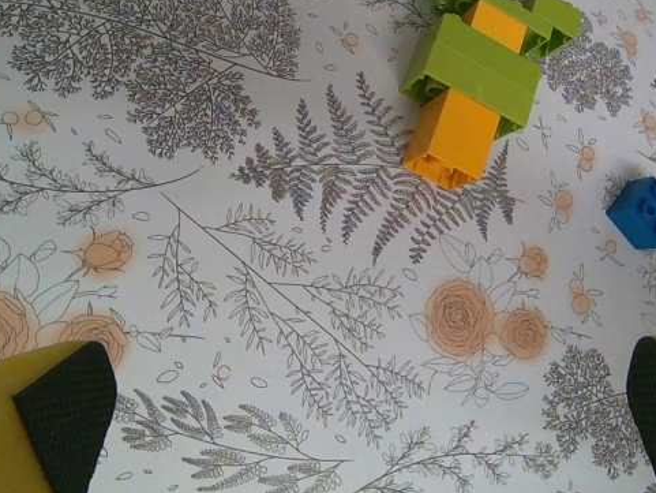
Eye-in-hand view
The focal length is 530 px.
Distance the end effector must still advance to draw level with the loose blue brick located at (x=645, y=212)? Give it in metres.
0.199 metres.
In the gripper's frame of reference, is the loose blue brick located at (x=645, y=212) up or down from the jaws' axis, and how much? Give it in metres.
Down: 0.086 metres.
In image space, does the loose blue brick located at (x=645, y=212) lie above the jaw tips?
Yes.
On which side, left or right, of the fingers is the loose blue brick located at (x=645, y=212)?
Right.
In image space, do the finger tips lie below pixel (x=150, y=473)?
No.
